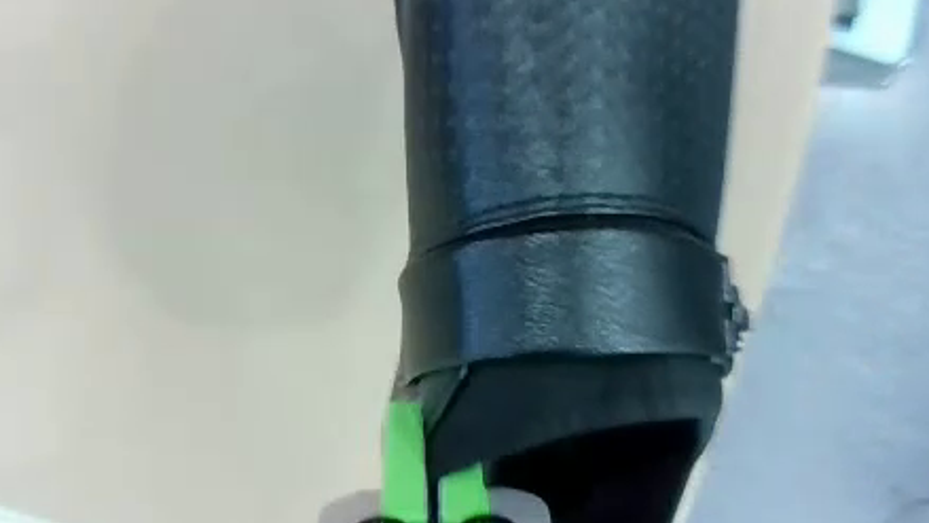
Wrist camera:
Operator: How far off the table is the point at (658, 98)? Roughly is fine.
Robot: approx. 18cm
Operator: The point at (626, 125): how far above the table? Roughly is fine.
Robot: approx. 18cm
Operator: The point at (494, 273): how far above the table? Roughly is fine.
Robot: approx. 19cm
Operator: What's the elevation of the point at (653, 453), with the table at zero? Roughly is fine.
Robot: approx. 20cm
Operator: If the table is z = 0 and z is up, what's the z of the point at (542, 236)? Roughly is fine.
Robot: approx. 19cm
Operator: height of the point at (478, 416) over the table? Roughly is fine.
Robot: approx. 20cm
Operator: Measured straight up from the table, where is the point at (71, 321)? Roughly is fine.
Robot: approx. 0cm
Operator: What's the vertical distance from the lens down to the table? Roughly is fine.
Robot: approx. 30cm
